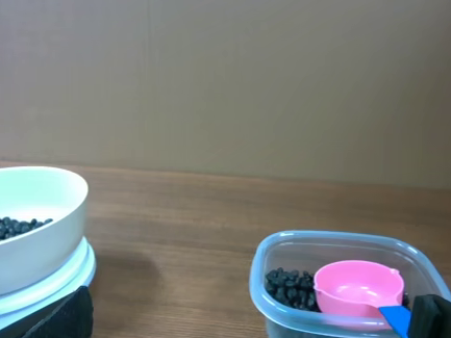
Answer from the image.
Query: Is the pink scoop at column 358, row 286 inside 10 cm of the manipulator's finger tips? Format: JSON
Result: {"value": false}
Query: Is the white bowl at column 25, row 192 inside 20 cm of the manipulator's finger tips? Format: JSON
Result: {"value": false}
